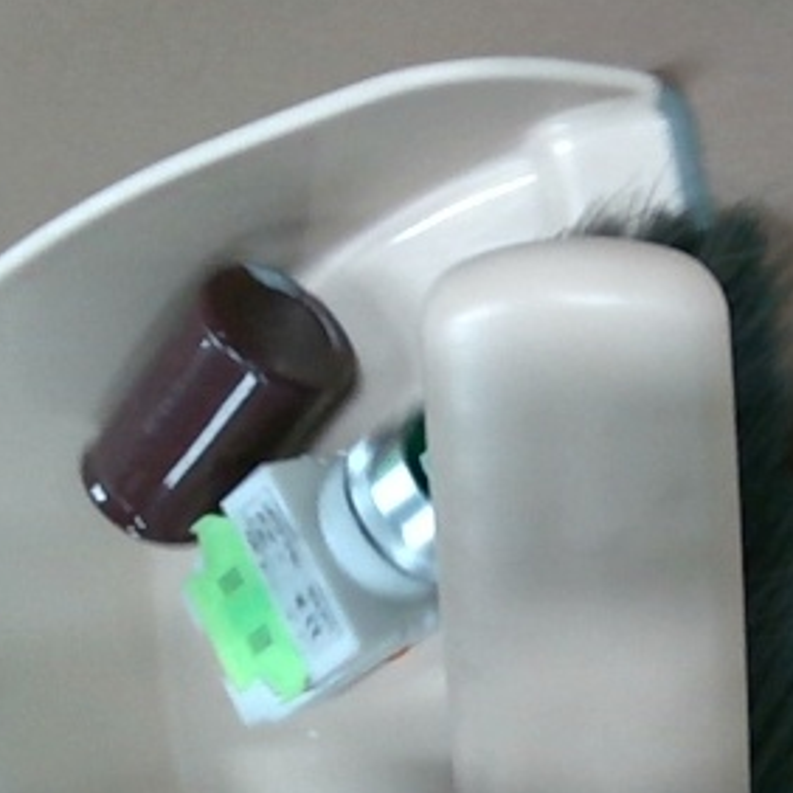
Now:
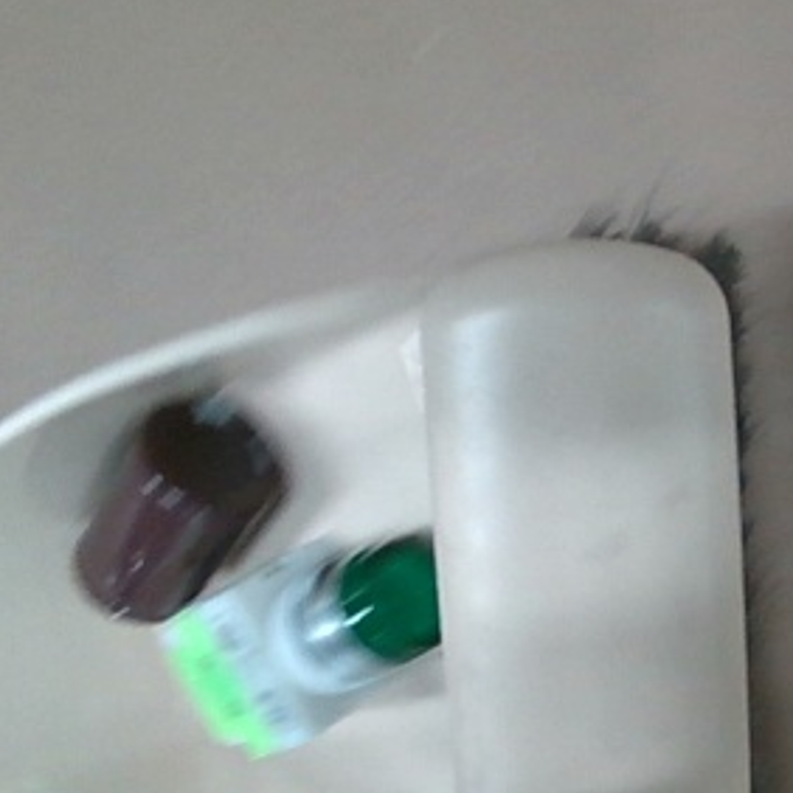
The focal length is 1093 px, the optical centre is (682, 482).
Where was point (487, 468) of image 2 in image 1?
moved
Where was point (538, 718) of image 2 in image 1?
moved
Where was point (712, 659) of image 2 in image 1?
moved
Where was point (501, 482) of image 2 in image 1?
moved
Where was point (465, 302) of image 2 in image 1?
moved
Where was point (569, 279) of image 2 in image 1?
moved
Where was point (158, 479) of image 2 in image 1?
moved
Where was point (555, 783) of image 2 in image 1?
moved
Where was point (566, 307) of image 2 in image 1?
moved
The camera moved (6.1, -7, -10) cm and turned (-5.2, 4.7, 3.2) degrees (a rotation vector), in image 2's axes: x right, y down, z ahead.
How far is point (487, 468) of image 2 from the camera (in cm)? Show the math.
Same point in image 1: it moved, so can't triangulate
Depth ≈ 13.8 cm
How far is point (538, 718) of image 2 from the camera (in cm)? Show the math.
Same point in image 1: it moved, so can't triangulate
Depth ≈ 14.0 cm
